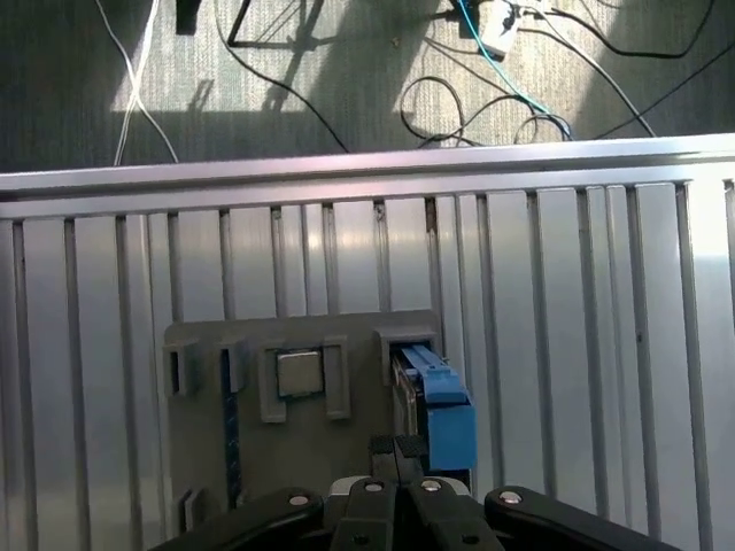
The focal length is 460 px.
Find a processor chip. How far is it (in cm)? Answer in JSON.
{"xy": [299, 373], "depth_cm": 33.2}
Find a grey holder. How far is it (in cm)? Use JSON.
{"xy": [299, 459], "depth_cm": 33.8}
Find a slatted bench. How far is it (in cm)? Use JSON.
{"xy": [574, 344], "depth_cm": 35.6}
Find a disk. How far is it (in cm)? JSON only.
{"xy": [442, 419], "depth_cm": 19.2}
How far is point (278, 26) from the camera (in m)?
1.200
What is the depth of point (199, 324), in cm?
34.2
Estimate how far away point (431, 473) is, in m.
0.192
